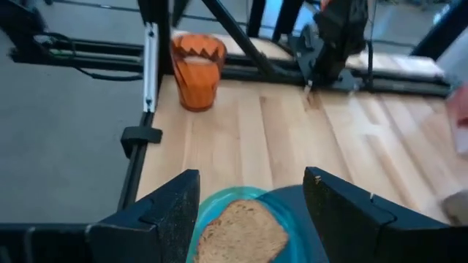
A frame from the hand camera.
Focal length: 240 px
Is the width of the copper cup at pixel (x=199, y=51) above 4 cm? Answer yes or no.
Yes

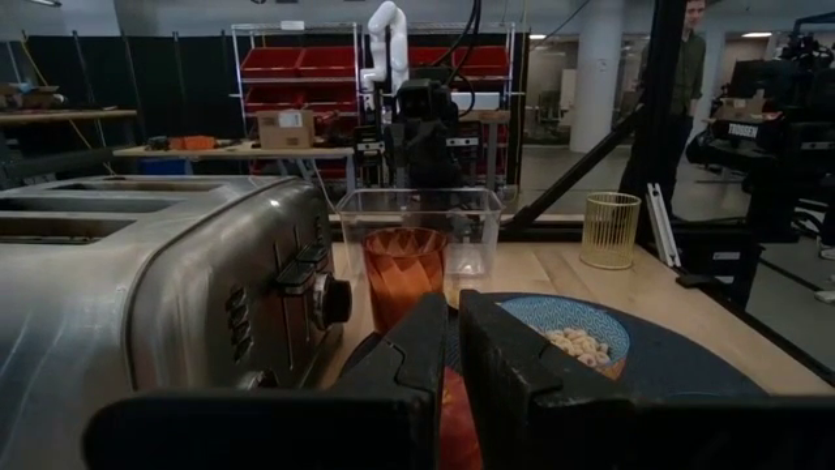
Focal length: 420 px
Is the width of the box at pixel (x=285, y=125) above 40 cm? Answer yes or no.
No

